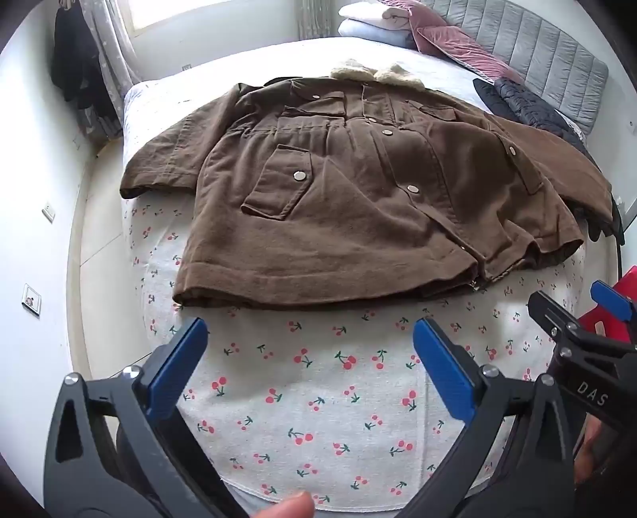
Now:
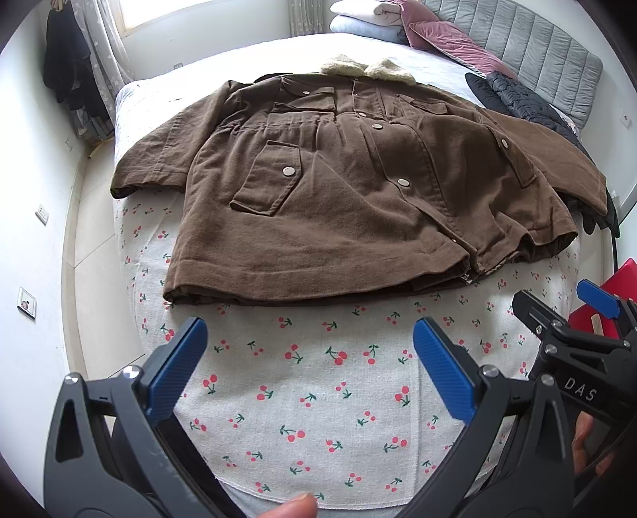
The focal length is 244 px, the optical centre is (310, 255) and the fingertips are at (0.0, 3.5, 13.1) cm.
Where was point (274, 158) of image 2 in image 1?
[285, 162]
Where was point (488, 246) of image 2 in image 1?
[495, 253]
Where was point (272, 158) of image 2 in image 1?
[283, 162]
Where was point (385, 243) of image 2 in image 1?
[395, 249]
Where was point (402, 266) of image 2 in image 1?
[411, 272]
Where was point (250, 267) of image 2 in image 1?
[261, 271]
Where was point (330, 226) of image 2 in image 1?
[341, 231]
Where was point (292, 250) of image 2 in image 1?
[303, 255]
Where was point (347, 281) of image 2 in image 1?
[358, 286]
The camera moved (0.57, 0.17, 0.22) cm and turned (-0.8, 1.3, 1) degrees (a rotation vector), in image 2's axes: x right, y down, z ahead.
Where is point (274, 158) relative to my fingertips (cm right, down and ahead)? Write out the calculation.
Match in image 1: (285, 162)
Lens distortion: small
Corrected for the turn = (285, 162) rotated by (0.8, -1.3, -1) degrees = (278, 158)
Disparity in x = 278 − 274 = 4 px, too small to triangulate
Depth ≈ 32.9 cm
Right of the camera ≈ -5.2 cm
Down from the camera ≈ -13.9 cm
From the fingertips = (right, down, depth) − fingertips = (-5.2, -13.9, 32.9) − (0.0, 3.5, 13.1) = (-5.2, -17.4, 19.8) cm
Between the fingers? no
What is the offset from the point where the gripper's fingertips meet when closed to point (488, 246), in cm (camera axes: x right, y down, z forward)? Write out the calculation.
Match in image 1: (495, 253)
Lens distortion: too large to triangulate
Depth ≈ 24.8 cm
Right of the camera ≈ 22.5 cm
Down from the camera ≈ -1.1 cm
From the fingertips = (right, down, depth) − fingertips = (22.5, -1.1, 24.8) − (0.0, 3.5, 13.1) = (22.5, -4.6, 11.7) cm
Between the fingers? no
